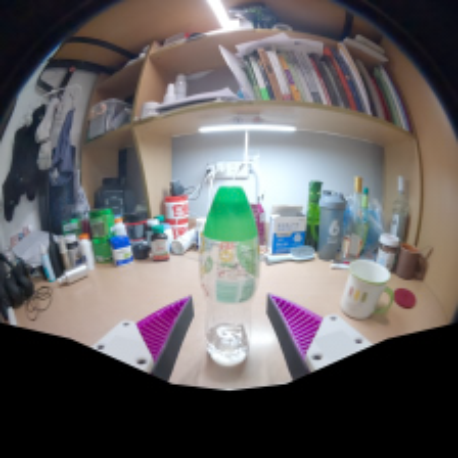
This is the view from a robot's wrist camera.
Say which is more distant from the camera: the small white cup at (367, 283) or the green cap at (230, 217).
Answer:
small white cup
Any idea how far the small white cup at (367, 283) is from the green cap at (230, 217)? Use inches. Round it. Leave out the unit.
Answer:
10
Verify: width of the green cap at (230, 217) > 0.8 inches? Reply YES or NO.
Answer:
YES
